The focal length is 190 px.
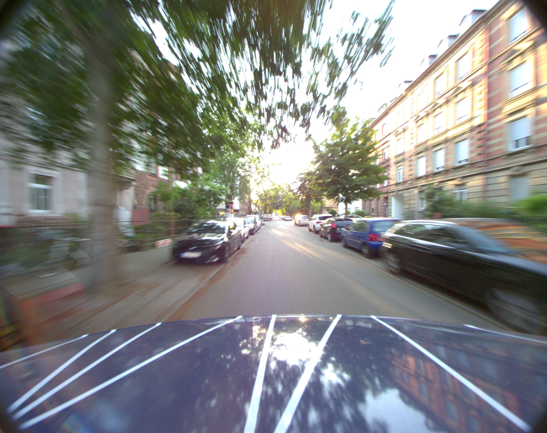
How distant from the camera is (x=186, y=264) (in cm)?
569

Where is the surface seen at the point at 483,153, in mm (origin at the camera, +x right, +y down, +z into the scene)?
(15321, -4761, 14081)

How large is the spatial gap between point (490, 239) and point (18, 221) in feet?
54.2

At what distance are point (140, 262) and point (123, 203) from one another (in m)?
10.8

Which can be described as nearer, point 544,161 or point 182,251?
point 182,251

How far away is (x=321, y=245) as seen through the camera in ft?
36.2

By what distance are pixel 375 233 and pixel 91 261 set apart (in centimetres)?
763

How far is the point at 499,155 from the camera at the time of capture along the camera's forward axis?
13176 mm

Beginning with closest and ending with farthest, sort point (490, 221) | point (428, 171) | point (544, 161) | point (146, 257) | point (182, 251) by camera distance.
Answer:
point (182, 251), point (146, 257), point (490, 221), point (544, 161), point (428, 171)

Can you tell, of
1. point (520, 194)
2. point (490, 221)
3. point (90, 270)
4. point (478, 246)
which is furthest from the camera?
point (520, 194)

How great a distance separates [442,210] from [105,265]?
13855 mm

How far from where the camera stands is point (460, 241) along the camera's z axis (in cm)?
339

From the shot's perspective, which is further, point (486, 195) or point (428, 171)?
point (428, 171)

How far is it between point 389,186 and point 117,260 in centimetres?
2948

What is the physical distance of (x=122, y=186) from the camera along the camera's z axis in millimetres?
14336

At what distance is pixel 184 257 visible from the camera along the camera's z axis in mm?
5611

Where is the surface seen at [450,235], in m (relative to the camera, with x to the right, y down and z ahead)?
(3.40, 0.32, 3.73)

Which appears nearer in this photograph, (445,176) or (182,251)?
(182,251)

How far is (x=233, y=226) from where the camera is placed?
28.3 ft

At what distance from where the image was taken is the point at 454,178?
53.2 ft

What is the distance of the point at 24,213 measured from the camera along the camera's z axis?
8748 mm

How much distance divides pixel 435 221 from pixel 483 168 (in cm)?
872

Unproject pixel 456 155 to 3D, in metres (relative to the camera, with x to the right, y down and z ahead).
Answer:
(15.42, -5.35, 16.31)
